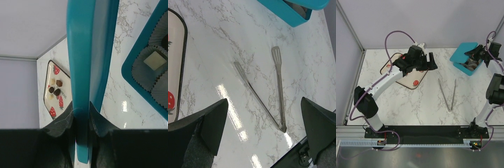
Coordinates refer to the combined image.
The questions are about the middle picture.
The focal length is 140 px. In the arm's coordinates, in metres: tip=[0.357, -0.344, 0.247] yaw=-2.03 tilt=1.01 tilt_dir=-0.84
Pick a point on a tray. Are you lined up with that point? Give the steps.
Tray: pixel (168, 63)
Going straight down, the gripper lands at: (217, 94)
Error right in the image ≈ -0.104 m
Error up in the image ≈ 0.068 m
Image right, in the arm's axes = (cos(yaw), sin(yaw)) = (cos(-2.03), sin(-2.03)) = (-0.443, -0.896)
Image up, in the arm's axes = (-sin(yaw), cos(yaw)) = (0.896, -0.443)
Move = error right * image right + error up * image up = -0.104 * (-0.443, -0.896) + 0.068 * (0.896, -0.443) = (0.107, 0.063) m
New position = tip + move = (0.357, -0.344) + (0.107, 0.063) = (0.464, -0.281) m
Length of the move = sqrt(0.107^2 + 0.063^2) = 0.124 m
Lined up (within 0.02 m)? 0.124 >= 0.02, so no
